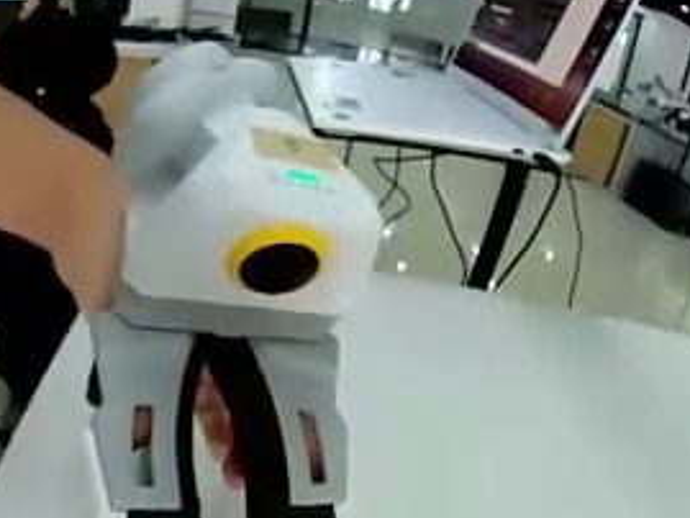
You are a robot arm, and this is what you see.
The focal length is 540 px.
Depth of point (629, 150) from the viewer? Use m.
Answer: It's about 4.405 m away.
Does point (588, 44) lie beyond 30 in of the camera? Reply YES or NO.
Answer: NO
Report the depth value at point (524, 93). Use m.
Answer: Depth: 0.585 m.
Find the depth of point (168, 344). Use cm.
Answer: Somewhere near 16.1 cm.
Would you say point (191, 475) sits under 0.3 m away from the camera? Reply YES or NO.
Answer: YES
